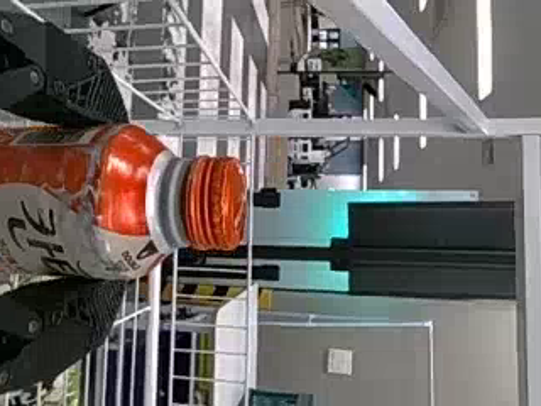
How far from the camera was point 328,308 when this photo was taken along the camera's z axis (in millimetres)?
1949

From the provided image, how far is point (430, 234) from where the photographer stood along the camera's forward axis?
47.95 inches

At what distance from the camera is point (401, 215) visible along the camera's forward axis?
1.25 meters

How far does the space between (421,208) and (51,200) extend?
49.43 inches

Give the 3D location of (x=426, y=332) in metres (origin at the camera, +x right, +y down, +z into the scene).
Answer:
(0.783, 0.650, 1.852)

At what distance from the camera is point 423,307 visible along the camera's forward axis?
6.125ft

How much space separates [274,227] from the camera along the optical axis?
207.7 centimetres

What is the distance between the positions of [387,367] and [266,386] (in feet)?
2.12

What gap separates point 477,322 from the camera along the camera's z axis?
1835 millimetres

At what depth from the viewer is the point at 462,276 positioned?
1.20m

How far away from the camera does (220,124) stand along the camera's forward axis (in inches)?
14.59

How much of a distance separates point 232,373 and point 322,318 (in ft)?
2.88

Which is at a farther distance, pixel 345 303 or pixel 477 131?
pixel 345 303

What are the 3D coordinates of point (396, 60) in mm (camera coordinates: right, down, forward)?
(67, -77, 197)

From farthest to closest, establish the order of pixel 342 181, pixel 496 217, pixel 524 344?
pixel 342 181 > pixel 496 217 > pixel 524 344

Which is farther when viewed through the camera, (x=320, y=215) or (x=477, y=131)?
(x=320, y=215)

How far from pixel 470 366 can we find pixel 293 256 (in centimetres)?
127.7

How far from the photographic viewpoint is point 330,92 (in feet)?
27.18

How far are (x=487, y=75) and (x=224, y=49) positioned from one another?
255.6 cm

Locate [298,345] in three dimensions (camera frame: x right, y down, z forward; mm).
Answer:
(146, 758, 1946)

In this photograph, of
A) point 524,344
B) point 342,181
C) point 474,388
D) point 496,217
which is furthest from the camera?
point 342,181

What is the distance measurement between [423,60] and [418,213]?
1118 mm

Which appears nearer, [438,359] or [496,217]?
[496,217]
